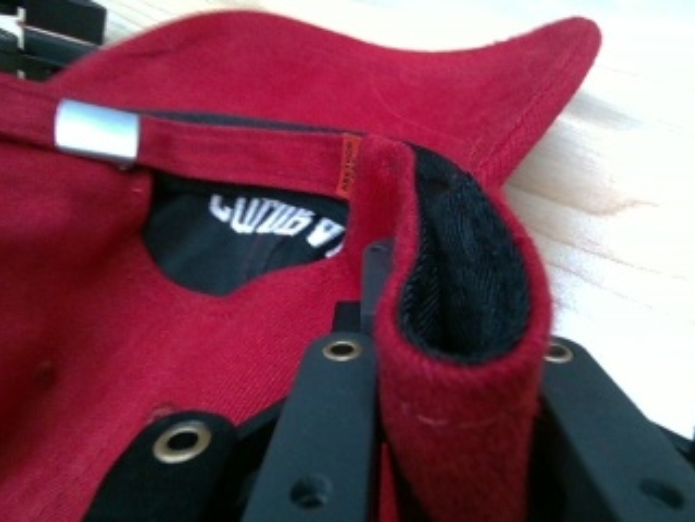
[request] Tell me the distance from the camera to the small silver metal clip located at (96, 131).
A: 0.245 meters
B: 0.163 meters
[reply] B
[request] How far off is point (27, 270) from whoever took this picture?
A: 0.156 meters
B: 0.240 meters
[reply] A
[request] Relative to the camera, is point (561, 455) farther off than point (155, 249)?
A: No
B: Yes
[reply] A
